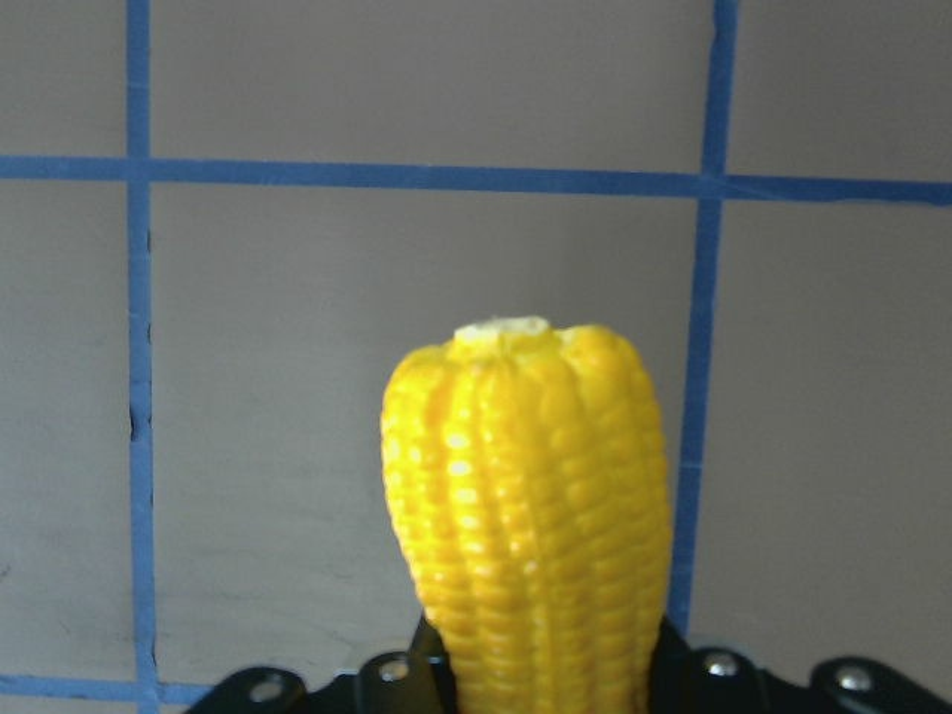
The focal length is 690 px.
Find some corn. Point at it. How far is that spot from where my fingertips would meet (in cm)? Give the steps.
Where the fingertips would meet: at (533, 606), depth: about 16.0 cm
Corn: at (527, 491), depth: about 11.4 cm
Forward = object depth - fingertip depth = 11.4 - 16.0 = -4.6 cm
Right of the fingertips: about -0.4 cm
Down from the fingertips: about -3.6 cm
Total distance = sqrt(forward^2 + right^2 + down^2) = sqrt((-4.6)^2 + (-0.4)^2 + (-3.6)^2) = 5.9 cm
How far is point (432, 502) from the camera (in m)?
0.118
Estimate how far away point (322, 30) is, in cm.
28.1
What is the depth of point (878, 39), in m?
0.270
